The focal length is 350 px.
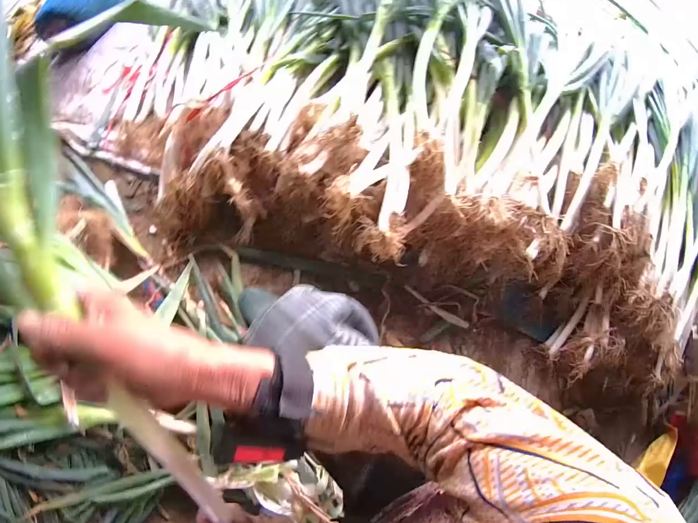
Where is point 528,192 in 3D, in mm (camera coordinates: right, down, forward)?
(380, -143, 649)

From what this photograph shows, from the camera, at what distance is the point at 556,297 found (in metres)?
0.787

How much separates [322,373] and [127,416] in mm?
141

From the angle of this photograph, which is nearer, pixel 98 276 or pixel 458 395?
pixel 458 395

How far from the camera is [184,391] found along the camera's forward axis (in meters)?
0.183

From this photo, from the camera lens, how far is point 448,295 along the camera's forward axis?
772 millimetres

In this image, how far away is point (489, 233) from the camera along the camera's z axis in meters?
0.654

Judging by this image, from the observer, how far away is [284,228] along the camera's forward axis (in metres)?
0.758

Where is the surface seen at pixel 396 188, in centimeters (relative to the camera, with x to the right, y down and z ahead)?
(9.0, -13.4, 63.4)

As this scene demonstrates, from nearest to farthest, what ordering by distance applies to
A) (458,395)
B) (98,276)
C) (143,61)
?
(458,395)
(98,276)
(143,61)

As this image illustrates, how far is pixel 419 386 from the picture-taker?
244 millimetres

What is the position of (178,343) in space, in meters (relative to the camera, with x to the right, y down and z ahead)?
(-0.098, 0.048, 0.182)

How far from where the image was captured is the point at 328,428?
22.4cm

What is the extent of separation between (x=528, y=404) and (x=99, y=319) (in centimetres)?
29.8

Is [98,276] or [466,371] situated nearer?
[466,371]

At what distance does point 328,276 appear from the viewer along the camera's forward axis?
0.780 meters

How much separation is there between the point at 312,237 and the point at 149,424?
58.5 cm

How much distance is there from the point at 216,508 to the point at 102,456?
0.544 m

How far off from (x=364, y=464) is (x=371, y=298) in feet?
1.621

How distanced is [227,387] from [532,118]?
0.806 meters

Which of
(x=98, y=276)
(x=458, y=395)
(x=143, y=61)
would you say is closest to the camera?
(x=458, y=395)

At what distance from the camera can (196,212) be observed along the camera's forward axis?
2.392 ft
